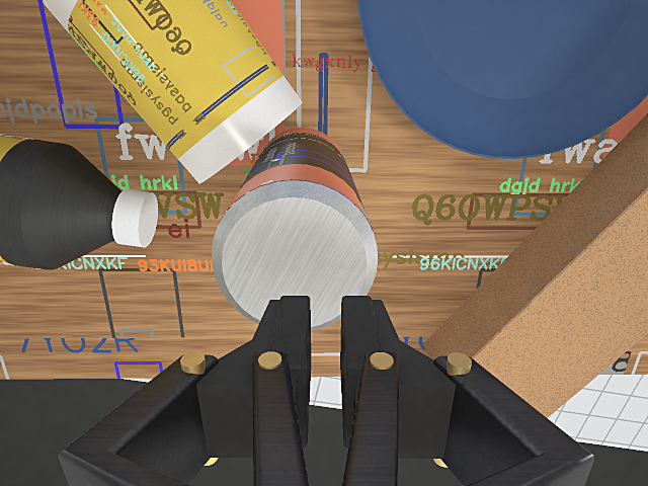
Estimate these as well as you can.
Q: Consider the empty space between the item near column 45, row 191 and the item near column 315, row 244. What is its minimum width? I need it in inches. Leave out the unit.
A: 2
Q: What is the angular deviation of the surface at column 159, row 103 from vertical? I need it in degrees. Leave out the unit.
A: 64
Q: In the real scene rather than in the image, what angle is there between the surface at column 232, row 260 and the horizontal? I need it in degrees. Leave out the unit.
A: 0
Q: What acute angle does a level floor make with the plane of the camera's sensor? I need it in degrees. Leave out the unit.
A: 22
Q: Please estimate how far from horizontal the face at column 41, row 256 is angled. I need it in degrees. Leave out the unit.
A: 46
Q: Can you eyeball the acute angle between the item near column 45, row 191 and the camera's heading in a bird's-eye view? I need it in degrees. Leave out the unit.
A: 76
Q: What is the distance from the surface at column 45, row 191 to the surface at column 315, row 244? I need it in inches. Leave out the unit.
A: 6
